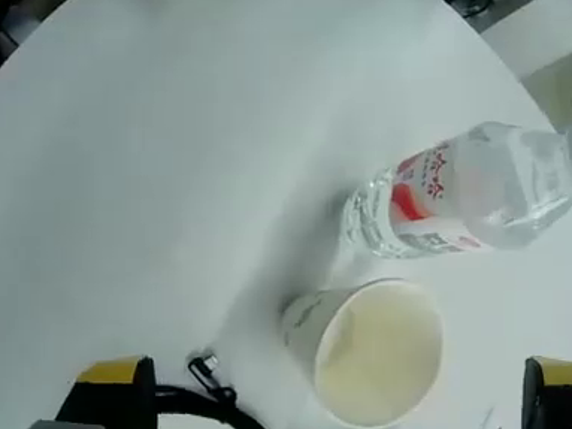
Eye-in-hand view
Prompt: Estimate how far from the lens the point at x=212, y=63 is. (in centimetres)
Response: 21.4 cm

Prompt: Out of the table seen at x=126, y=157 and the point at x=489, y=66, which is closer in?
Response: the table seen at x=126, y=157

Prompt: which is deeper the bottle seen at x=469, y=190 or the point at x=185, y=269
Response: the point at x=185, y=269

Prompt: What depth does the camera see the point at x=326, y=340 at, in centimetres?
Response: 12.0 cm

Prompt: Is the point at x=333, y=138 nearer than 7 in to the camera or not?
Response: no

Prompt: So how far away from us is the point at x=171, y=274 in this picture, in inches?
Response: 7.3 in

